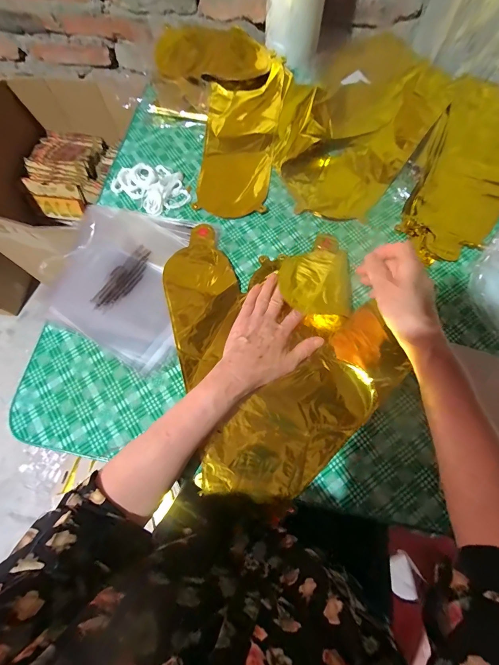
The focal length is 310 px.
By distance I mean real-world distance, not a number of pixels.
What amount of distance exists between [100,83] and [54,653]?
3.734ft

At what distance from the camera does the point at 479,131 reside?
640 mm

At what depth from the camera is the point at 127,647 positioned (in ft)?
0.686

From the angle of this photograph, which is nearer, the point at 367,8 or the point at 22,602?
the point at 22,602

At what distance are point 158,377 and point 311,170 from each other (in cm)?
42.6

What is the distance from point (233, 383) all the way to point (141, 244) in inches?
10.83

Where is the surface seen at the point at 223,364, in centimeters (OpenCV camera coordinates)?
(-3.4, 4.2, 40.2)

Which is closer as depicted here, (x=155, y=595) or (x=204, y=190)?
(x=155, y=595)

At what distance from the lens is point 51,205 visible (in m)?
0.984

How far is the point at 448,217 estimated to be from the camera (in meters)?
0.494

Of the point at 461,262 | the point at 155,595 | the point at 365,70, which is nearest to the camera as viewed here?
the point at 155,595

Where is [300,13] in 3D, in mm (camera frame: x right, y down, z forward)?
(92, -571, 556)

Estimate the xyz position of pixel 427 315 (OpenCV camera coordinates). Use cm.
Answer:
(18.5, -1.7, 32.2)

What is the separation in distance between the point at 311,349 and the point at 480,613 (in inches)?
11.22

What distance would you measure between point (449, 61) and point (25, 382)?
893 mm

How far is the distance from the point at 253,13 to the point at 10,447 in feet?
4.563

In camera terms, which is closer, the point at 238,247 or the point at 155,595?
the point at 155,595

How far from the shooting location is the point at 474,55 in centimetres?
55.8

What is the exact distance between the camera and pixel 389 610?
17.69 inches

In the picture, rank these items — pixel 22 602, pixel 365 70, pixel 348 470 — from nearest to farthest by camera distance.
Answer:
1. pixel 22 602
2. pixel 348 470
3. pixel 365 70

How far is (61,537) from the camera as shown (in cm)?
27.2

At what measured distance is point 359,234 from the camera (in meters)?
0.502

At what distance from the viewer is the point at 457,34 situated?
21.05 inches
